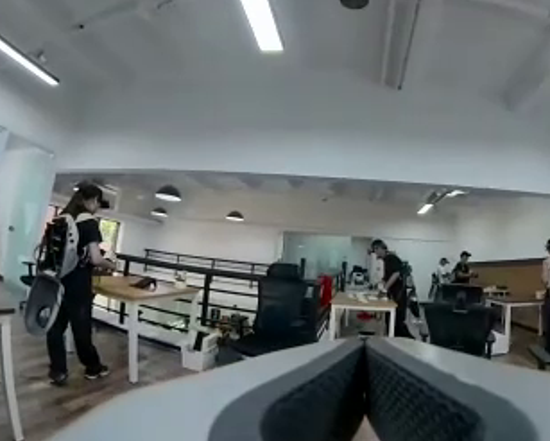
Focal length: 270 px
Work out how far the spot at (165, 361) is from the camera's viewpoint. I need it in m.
2.74 m from the camera.

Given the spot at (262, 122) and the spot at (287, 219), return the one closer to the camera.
The spot at (262, 122), I think.

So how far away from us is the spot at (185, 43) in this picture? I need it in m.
3.23 m or so.

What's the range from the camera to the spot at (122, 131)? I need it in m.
Estimated at 3.94 m.

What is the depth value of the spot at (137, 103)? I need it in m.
It's about 3.96 m away.

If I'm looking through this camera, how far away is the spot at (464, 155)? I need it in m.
Maybe 2.51 m.

